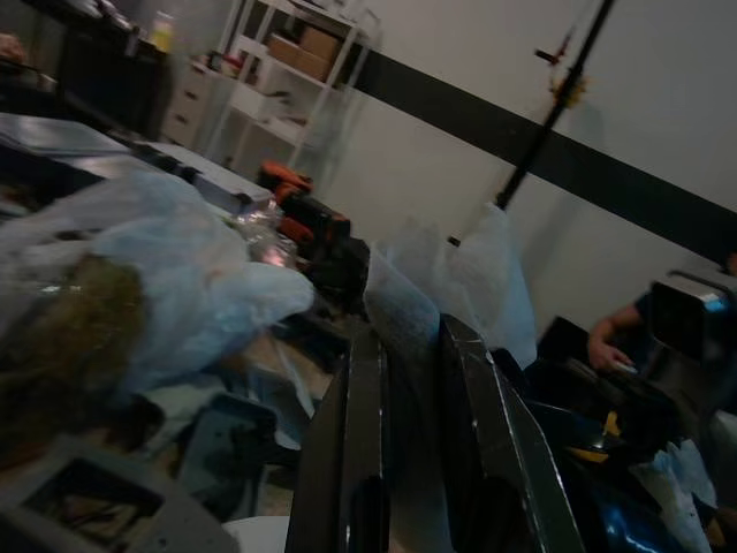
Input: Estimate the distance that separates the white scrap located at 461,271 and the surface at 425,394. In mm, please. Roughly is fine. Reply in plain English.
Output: Just about 42 mm.
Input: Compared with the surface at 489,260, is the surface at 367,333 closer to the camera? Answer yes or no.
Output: Yes
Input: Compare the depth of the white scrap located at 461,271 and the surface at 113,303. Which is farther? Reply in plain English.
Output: That would be the surface at 113,303.
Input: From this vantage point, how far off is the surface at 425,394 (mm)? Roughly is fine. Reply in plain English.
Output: Maybe 92 mm.
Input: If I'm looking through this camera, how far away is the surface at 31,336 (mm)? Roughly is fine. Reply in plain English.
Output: It's 223 mm away.
